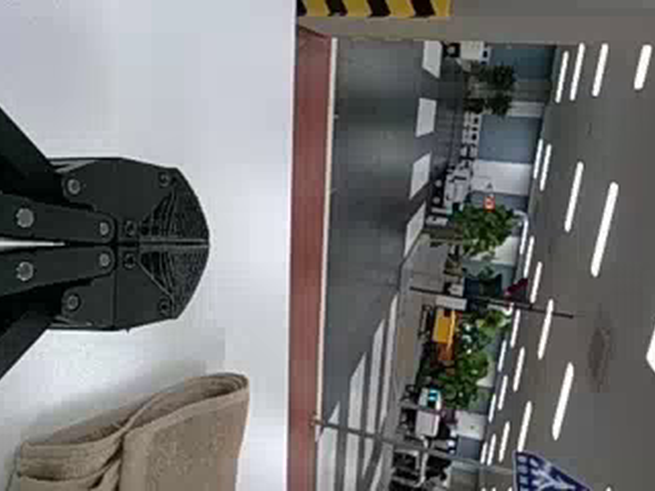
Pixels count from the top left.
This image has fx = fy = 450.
### How far from the camera would you say point (338, 295) is?
(A) 7.49 m (B) 3.90 m
(B)

### How much distance separates the camera from point (308, 154)?
(A) 2.88 m (B) 5.99 m (C) 8.65 m (D) 4.15 m
(A)

### Point (504, 164) vs point (385, 363), which is nearer the lens?
(A) point (504, 164) (B) point (385, 363)
(B)

### At what distance from the camera does point (340, 283) appear?
(A) 3.94 m (B) 2.09 m
(A)

